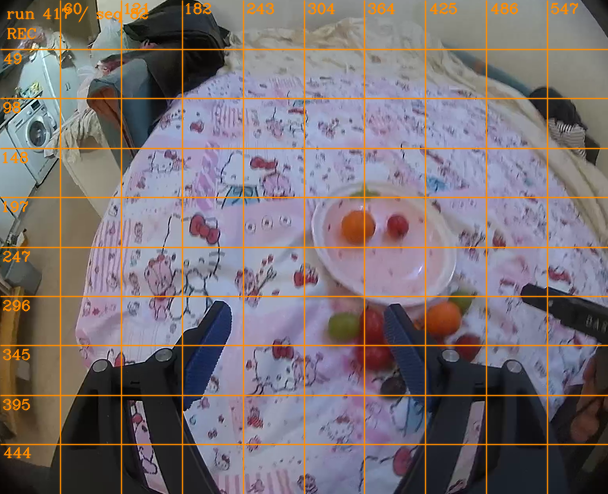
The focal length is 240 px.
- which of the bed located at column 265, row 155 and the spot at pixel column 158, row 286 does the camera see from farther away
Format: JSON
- {"answer": "bed located at column 265, row 155"}
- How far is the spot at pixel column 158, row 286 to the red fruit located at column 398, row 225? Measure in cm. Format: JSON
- {"answer_cm": 30.9}
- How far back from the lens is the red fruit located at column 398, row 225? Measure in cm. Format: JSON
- {"answer_cm": 30.4}
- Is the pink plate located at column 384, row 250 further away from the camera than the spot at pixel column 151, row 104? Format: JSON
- {"answer": false}
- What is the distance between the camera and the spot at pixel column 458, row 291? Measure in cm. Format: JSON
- {"answer_cm": 24.6}
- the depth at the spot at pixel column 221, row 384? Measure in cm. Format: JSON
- {"answer_cm": 19.1}
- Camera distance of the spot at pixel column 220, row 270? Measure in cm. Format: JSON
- {"answer_cm": 26.8}
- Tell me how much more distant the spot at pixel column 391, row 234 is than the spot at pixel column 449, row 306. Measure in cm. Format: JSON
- {"answer_cm": 8.8}
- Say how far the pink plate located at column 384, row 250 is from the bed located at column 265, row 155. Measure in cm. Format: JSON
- {"answer_cm": 24.2}
